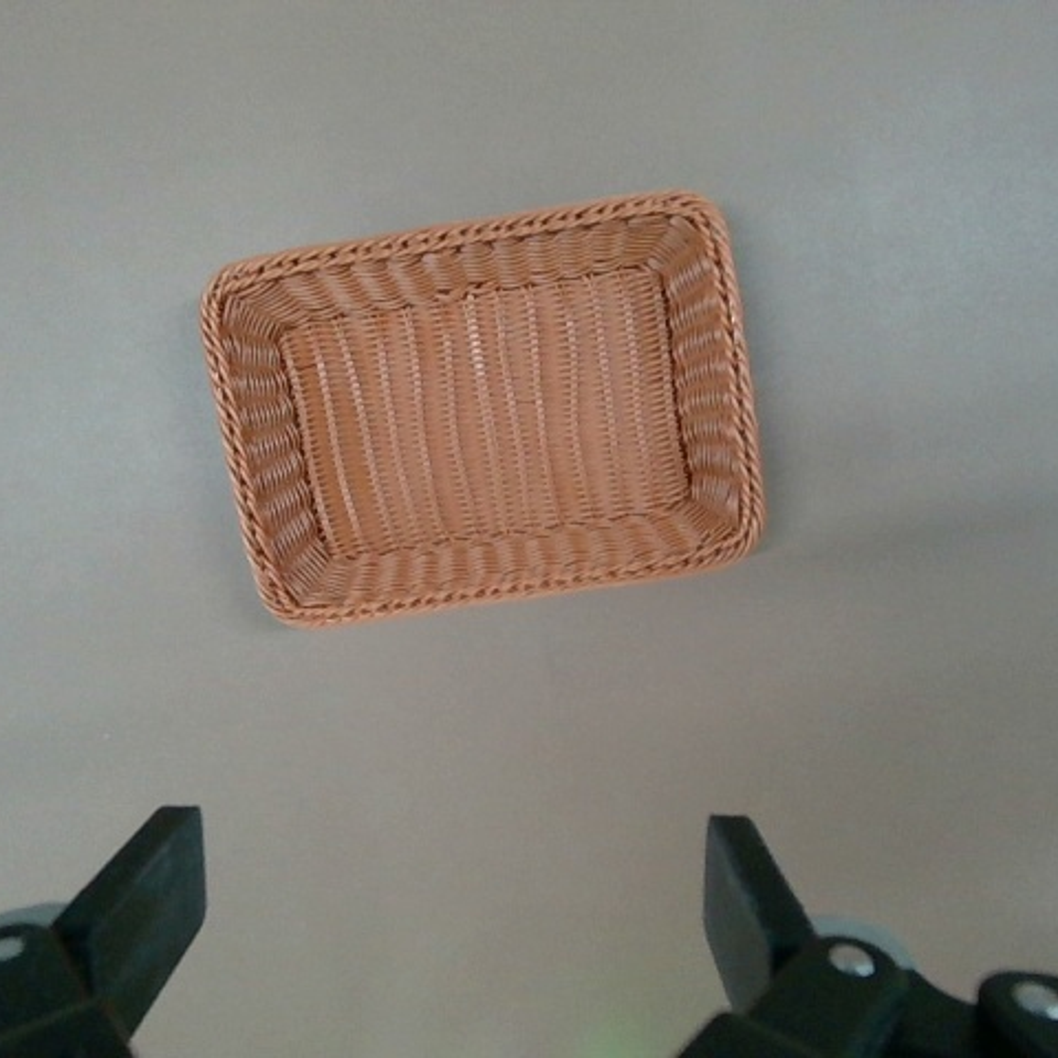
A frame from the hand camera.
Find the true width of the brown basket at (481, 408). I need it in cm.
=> approximately 24.3 cm
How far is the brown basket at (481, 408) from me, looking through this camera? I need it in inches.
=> approximately 24.2 in
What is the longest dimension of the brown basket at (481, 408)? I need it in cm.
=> approximately 34.4 cm
